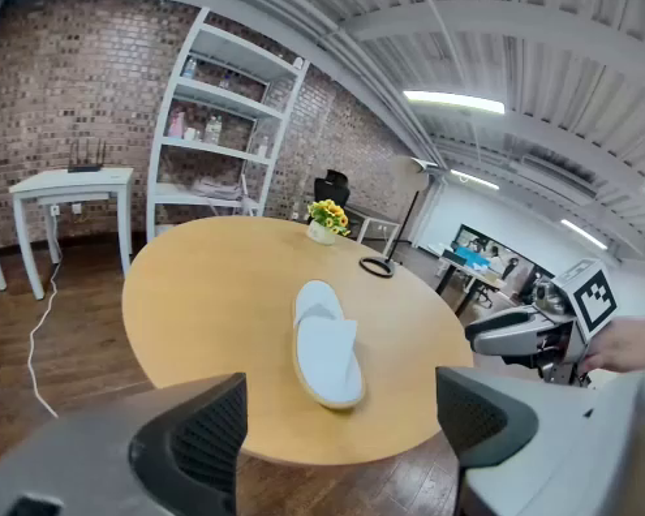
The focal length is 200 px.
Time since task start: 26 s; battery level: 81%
**How far is the spot near column 329, row 353 from where the picture was taken? Reply in plain English.**
That's 0.27 m.

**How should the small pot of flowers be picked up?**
Gently by the pot, keeping it upright

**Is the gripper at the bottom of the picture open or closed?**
The gripper is open.

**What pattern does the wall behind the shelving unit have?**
Brick pattern

**Taking the spot at column 331, row 404 as the reference, how far behind it is the spot at column 240, row 129 in depth? Reply in plain English.**
The spot at column 240, row 129 sits 1.79 m further back.

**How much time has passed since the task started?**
26 seconds

**the depth at the spot at column 231, row 145? Reply in plain English.**
2.03 m.

**which one closer to camera, the spot at column 231, row 330 or the spot at column 287, row 141? Reply in plain English.**
Closer: the spot at column 231, row 330

